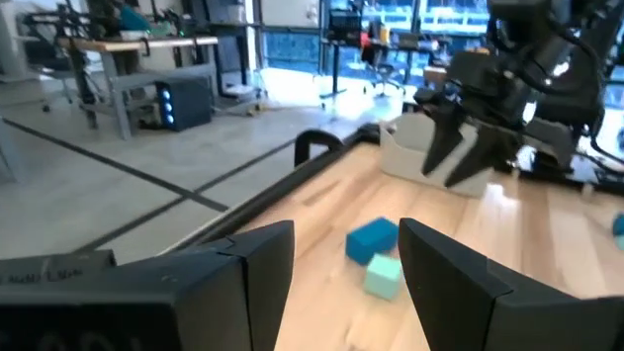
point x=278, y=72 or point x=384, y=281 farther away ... point x=278, y=72
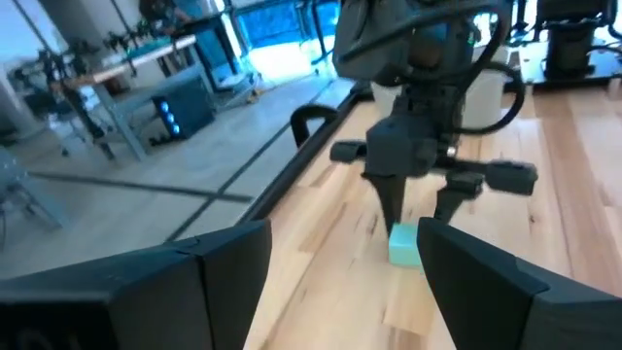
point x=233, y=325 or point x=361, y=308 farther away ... point x=361, y=308
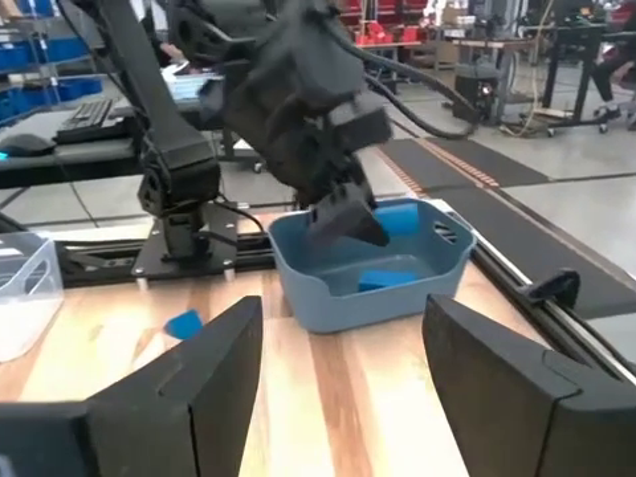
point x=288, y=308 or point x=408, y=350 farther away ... point x=288, y=308
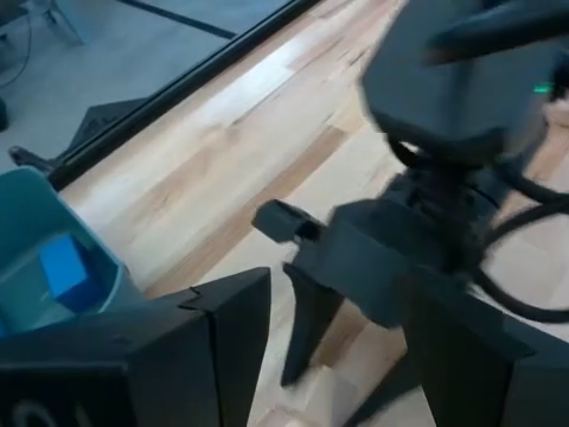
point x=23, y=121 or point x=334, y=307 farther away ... point x=23, y=121
